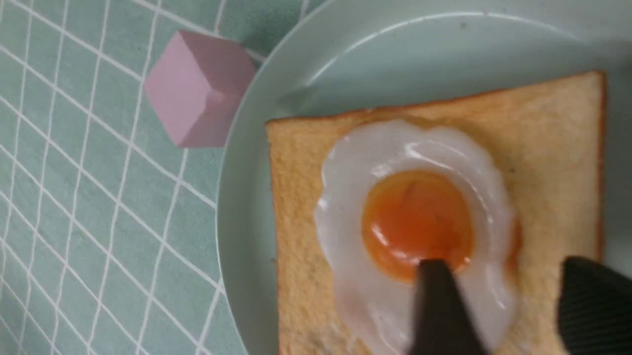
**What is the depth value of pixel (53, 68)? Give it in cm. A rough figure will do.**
32 cm or so.

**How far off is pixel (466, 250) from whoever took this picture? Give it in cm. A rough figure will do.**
The depth is 14 cm.

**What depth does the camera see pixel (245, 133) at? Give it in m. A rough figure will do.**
Its depth is about 0.20 m.

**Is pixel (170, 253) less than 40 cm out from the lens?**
Yes

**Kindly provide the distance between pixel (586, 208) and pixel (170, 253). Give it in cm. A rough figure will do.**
approx 22 cm

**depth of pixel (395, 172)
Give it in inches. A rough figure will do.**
It's about 6 in away.

